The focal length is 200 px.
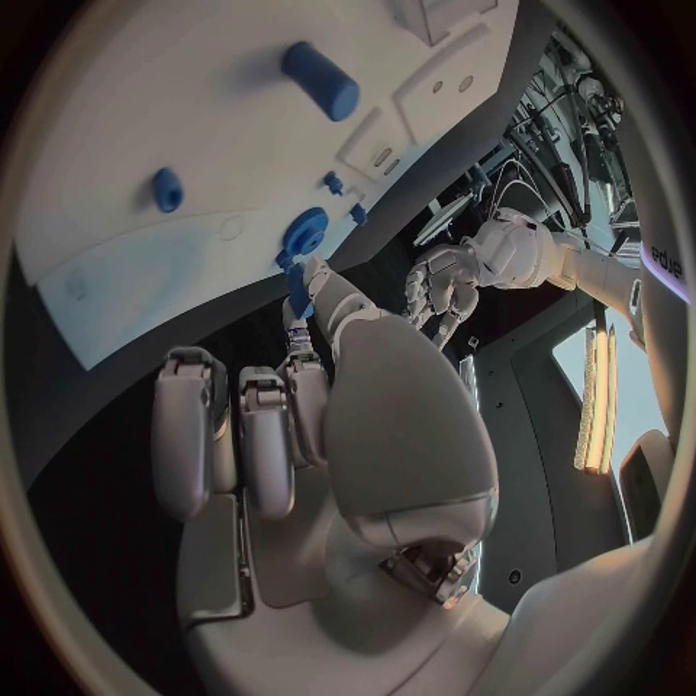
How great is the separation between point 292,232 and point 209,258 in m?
0.09

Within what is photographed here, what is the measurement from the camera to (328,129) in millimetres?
110

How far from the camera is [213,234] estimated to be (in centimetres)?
11.9

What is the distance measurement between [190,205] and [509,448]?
198.2 centimetres

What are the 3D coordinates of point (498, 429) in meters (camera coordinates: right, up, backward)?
(1.416, -0.600, -1.390)

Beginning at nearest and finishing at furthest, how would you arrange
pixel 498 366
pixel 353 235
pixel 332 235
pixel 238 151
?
1. pixel 238 151
2. pixel 332 235
3. pixel 353 235
4. pixel 498 366

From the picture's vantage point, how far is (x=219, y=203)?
0.09 meters

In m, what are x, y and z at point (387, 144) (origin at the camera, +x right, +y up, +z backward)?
(0.046, 0.166, -0.154)

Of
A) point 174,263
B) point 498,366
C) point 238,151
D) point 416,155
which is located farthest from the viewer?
point 498,366

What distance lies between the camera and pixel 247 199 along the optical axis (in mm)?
112

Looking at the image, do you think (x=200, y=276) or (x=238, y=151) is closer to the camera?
(x=238, y=151)

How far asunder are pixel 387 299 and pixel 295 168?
1378mm

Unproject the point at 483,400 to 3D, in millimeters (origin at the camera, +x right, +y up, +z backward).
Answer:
(1510, -456, -1749)

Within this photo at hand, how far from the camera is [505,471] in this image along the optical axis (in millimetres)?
1087

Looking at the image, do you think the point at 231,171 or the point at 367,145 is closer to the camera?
the point at 231,171

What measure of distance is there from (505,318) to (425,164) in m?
2.81

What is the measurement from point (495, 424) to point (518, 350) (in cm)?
97.8

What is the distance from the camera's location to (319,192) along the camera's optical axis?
0.576 ft

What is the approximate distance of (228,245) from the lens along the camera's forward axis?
14.3 cm

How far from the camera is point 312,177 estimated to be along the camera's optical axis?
0.489 feet

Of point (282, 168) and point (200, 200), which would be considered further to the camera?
point (282, 168)

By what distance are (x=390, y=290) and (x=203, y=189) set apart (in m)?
1.57

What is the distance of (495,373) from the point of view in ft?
6.20
